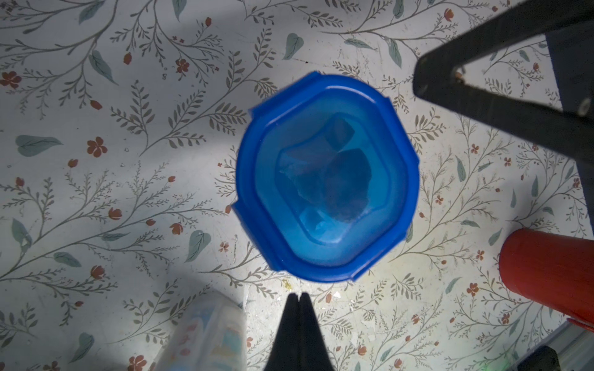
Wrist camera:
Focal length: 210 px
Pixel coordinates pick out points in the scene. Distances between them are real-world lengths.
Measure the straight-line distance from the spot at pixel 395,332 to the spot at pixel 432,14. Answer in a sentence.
Measured in 3D, the distance from the spot at pixel 395,332 to the spot at pixel 432,14 is 38.7 cm.

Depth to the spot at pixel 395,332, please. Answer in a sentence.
The spot at pixel 395,332 lies at roughly 26.6 cm from the camera.

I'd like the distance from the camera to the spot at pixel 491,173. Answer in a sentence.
Judging by eye, the spot at pixel 491,173 is 29.4 cm from the camera.

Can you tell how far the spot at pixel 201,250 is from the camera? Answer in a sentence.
Relative to the camera, the spot at pixel 201,250 sits at a depth of 21.4 cm.

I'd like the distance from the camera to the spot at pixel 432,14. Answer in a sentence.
Judging by eye, the spot at pixel 432,14 is 26.7 cm from the camera.

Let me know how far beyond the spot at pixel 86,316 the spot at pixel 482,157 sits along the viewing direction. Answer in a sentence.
Relative to the spot at pixel 86,316, the spot at pixel 482,157 is further back by 9.6 cm.

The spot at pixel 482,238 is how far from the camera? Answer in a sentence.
The spot at pixel 482,238 appears at a camera distance of 29.4 cm.

